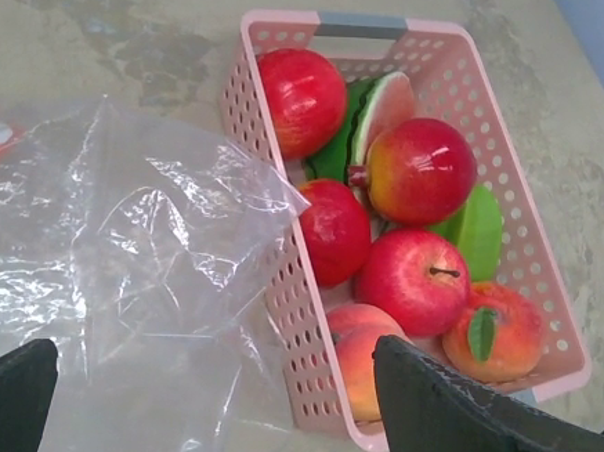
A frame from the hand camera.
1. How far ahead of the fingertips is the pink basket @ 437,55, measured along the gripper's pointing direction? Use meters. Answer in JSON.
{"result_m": 0.349}
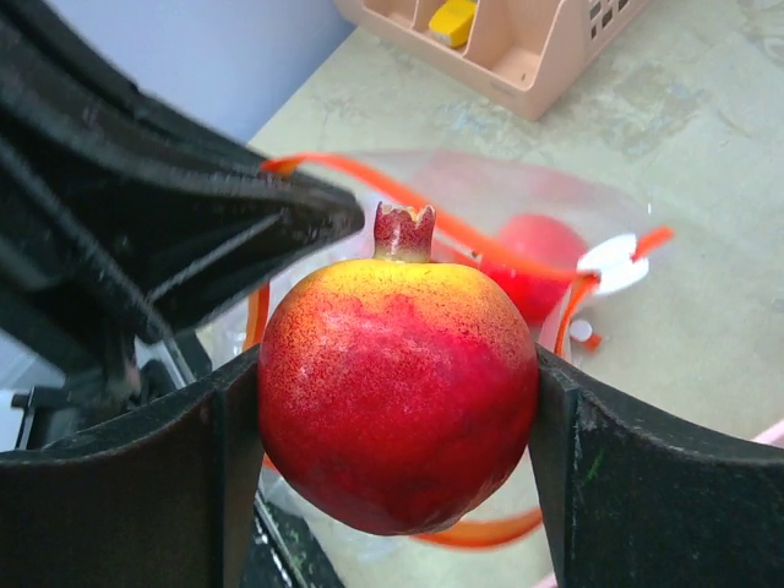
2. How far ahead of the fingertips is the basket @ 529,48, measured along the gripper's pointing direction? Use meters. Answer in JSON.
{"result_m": 0.395}
